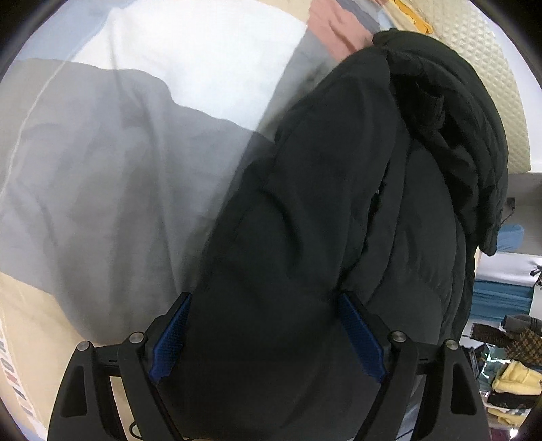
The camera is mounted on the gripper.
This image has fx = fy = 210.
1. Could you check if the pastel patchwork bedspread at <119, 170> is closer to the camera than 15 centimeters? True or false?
True.
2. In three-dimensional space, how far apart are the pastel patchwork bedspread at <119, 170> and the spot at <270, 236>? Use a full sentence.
Measured in 3D, the distance from the pastel patchwork bedspread at <119, 170> to the spot at <270, 236> is 9.1 centimeters.
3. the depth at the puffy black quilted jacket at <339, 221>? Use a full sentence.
The camera depth at the puffy black quilted jacket at <339, 221> is 9.5 centimeters.
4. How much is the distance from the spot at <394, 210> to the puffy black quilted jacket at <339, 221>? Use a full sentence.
The spot at <394, 210> and the puffy black quilted jacket at <339, 221> are 6.9 centimeters apart.
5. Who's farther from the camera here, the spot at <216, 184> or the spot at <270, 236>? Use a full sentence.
In this photo, of the spot at <216, 184> and the spot at <270, 236>, the more distant one is the spot at <216, 184>.
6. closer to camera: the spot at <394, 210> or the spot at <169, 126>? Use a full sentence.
Looking at the spot at <394, 210> and the spot at <169, 126>, the camera sits closer to the spot at <169, 126>.
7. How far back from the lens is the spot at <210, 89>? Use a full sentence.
In camera coordinates, the spot at <210, 89> has a depth of 10.6 centimeters.
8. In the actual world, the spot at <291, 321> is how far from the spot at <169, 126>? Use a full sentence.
The spot at <291, 321> and the spot at <169, 126> are 12.3 centimeters apart.
